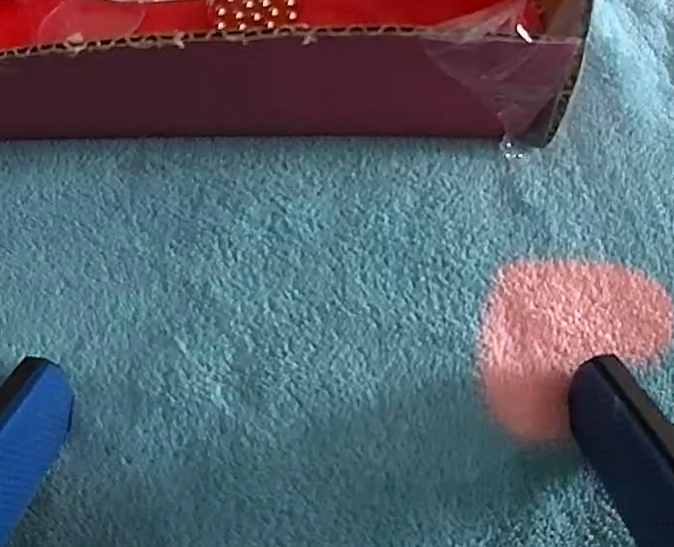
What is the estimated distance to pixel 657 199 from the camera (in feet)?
0.44

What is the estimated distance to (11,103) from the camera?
0.388 feet

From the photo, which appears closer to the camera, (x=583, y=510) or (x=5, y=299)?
(x=583, y=510)

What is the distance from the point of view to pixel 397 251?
12.8cm

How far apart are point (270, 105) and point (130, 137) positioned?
42 mm

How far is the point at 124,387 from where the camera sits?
0.11 meters

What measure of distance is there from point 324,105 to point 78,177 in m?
0.06

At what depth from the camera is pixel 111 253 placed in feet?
0.41

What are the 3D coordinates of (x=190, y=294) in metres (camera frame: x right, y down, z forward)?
(-0.030, 0.005, 0.122)

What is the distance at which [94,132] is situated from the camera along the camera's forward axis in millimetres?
136

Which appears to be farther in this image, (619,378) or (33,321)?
(33,321)

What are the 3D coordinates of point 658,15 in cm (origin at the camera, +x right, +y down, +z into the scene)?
(11.6, -8.7, 17.7)

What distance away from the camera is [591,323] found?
0.12 meters

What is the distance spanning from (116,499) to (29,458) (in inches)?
0.70

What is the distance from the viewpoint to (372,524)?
0.327 feet

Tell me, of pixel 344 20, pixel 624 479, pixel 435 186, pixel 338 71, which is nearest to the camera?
pixel 624 479

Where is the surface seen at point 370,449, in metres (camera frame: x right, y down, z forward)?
(0.006, 0.032, 0.107)

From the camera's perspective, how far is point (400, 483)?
10.4 cm

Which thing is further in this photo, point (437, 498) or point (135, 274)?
point (135, 274)

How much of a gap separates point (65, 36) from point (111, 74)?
7.2 cm

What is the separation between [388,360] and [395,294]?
0.01 meters

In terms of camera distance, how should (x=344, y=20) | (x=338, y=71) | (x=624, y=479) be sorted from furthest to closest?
(x=344, y=20) > (x=338, y=71) > (x=624, y=479)
